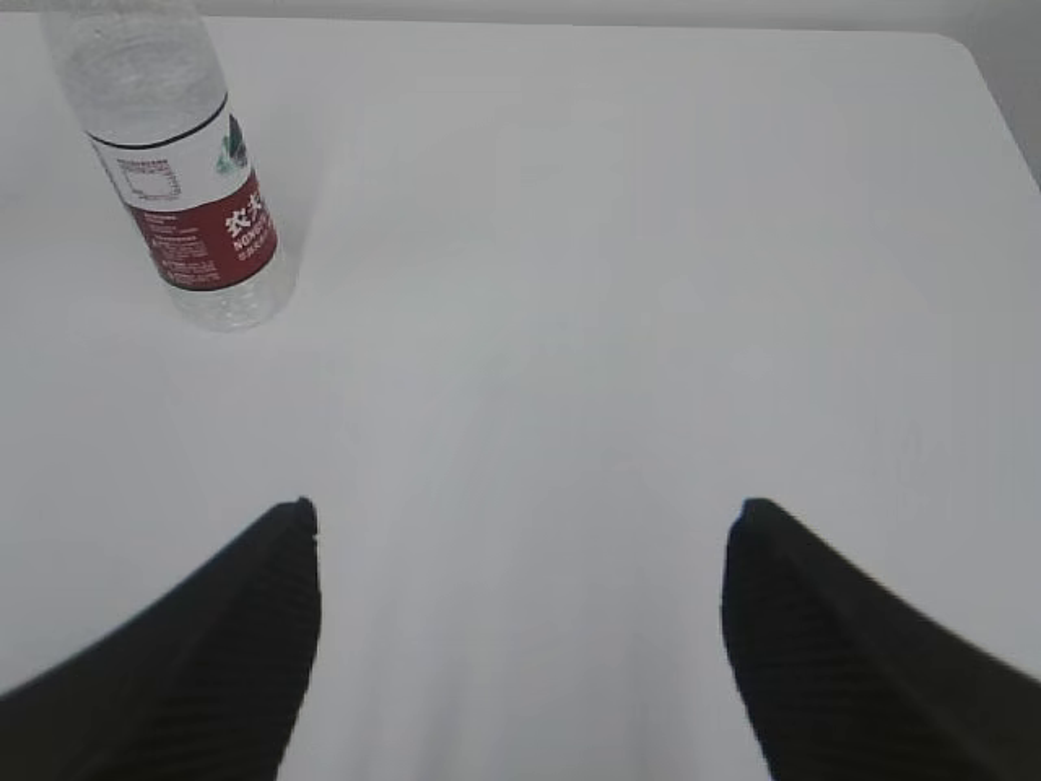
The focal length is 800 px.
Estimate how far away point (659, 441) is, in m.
0.384
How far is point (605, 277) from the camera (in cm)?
45.1
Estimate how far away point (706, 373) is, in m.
0.410
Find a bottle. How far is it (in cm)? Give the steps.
Position in the image: (176, 163)
Opposite edges: (109, 179), (239, 127)
Span in the image = √((239 − 109)² + (179 − 127)²) = 140 px
Physical span ≈ 5.9 cm
Distance = focal length × physical span ÷ span in the image = 800 × 5.9 ÷ 140 = 33.7 cm
